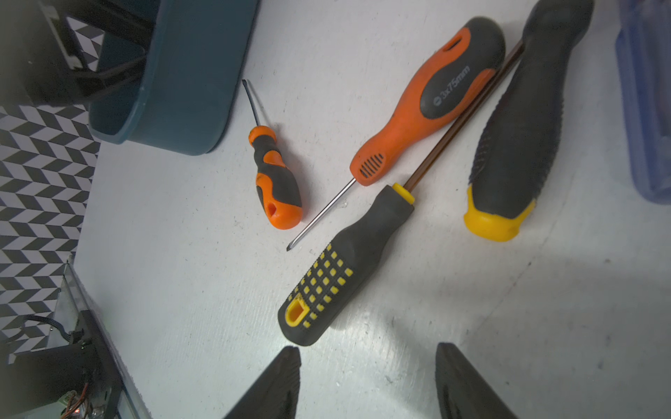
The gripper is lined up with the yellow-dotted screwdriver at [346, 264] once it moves 1 centimetre left and 2 centimetres up.
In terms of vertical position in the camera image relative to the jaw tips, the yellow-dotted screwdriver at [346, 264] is further up.
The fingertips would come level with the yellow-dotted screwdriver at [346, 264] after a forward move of 3 centimetres.
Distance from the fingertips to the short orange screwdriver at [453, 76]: 11 centimetres.
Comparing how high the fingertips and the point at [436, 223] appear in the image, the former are lower.
